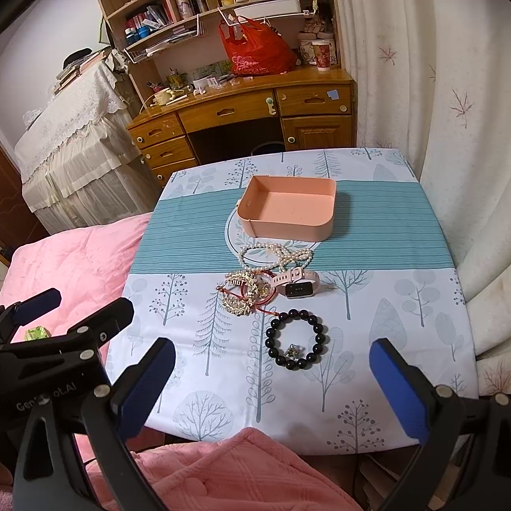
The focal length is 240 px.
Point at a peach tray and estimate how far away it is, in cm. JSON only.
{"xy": [281, 208], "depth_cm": 47.9}
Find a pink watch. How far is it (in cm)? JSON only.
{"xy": [287, 282], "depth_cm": 37.3}
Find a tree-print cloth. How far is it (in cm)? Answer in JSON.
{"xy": [384, 265], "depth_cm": 37.3}
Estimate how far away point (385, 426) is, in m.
0.249
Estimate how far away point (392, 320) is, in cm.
32.4
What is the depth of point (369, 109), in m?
0.614
